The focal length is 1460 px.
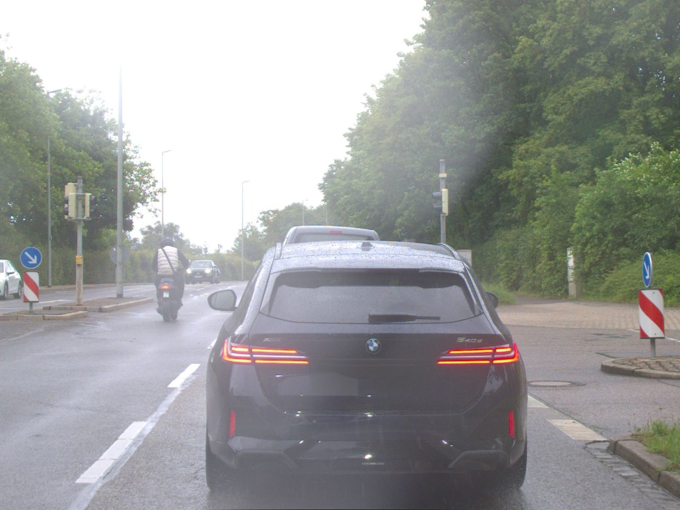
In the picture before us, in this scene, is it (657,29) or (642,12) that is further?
(642,12)

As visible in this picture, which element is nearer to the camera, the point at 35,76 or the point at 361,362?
the point at 361,362

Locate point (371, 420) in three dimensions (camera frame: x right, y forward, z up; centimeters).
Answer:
(16, 750, -85)

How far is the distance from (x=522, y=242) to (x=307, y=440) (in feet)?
139

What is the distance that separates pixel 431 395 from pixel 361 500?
0.64 metres

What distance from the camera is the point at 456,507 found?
24.7 feet

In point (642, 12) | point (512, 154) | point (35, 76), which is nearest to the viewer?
point (642, 12)

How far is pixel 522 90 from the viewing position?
5418cm

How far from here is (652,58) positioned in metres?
45.6

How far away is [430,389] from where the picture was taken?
7.53 m

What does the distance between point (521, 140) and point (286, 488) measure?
49779 millimetres

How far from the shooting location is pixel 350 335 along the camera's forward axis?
24.8ft

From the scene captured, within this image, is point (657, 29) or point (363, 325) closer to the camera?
point (363, 325)

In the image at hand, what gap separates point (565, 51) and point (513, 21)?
6.08 m

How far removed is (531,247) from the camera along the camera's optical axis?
48.4 m

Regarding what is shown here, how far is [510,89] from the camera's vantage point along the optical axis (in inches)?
2073

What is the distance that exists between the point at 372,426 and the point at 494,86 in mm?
47857

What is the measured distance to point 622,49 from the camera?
47.6m

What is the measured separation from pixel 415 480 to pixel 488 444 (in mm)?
420

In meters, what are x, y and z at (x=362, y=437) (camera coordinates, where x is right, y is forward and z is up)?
(0.12, 7.51, -0.93)

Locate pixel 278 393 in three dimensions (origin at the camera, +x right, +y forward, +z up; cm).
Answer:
(-32, 756, -71)

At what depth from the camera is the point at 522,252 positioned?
50042mm

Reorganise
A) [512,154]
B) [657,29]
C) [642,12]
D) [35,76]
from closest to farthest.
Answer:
[657,29], [642,12], [512,154], [35,76]
